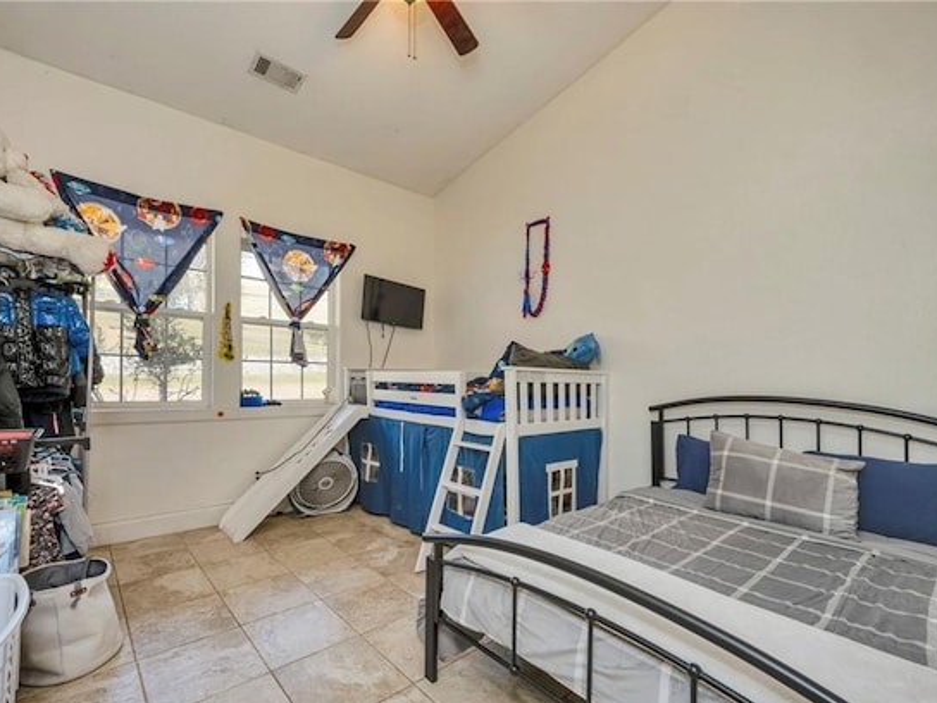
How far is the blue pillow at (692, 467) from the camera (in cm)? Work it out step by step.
Edges: (692, 435), (692, 491)
Physical span ≈ 29.8 cm
Span in pixels = 491 - 435 = 56 px
Focal length ≈ 430 px
Distance from the camera = focal length × physical span / span in pixels = 430 × 29.8 / 56 = 228.8 cm
